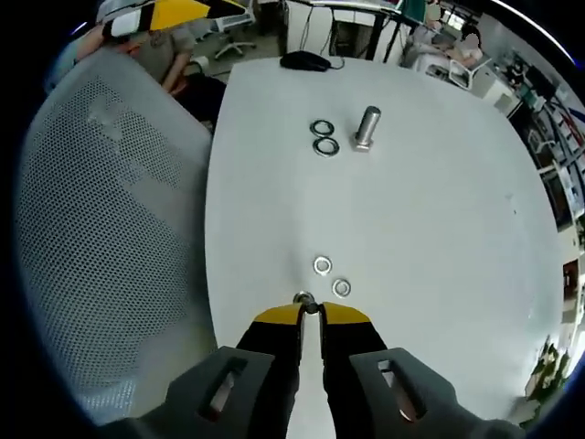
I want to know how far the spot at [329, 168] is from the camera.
9.2 in
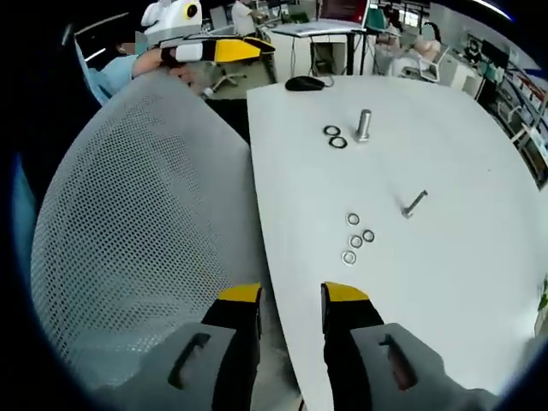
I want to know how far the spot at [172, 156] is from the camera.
6.5 in
